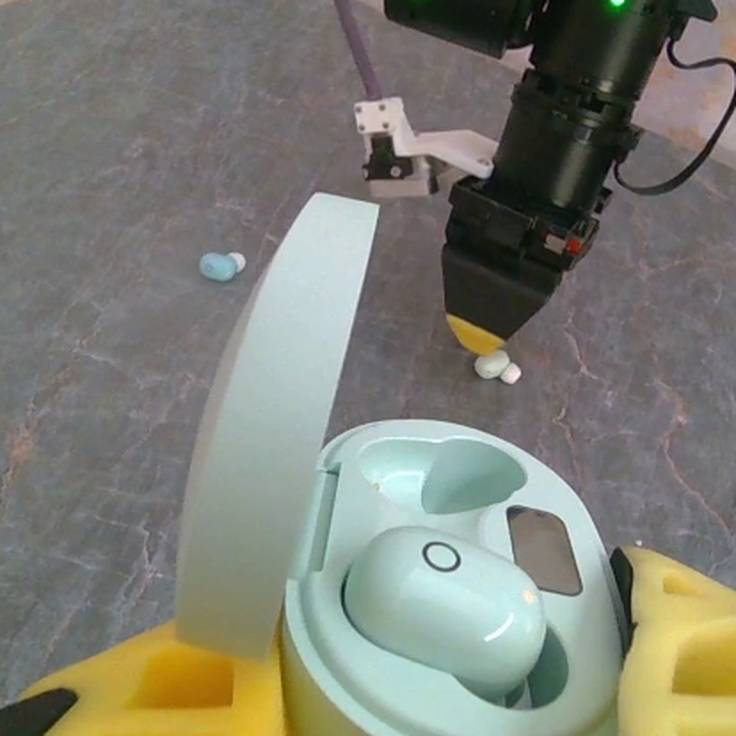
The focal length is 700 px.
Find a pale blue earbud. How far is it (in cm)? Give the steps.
Position in the image: (217, 269)
Edges: (200, 267), (244, 267)
Size in pixels = 244 − 200 = 44 px
Actual size ≈ 2.6 cm
Distance from the camera = focal length × actual size ÷ size in pixels = 700 × 2.6 ÷ 44 = 41.4 cm
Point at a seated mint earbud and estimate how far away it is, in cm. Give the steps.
Position in the image: (445, 607)
Edges: (353, 558), (539, 651)
Size in pixels = √((539 − 353)² + (651 − 558)²) = 208 px
Actual size ≈ 2.1 cm
Distance from the camera = focal length × actual size ÷ size in pixels = 700 × 2.1 ÷ 208 = 7.1 cm
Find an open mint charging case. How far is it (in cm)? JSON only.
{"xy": [328, 699], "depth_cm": 6.4}
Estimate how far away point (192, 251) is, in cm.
43.5
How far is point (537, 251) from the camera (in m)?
0.34
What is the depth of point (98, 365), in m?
0.37
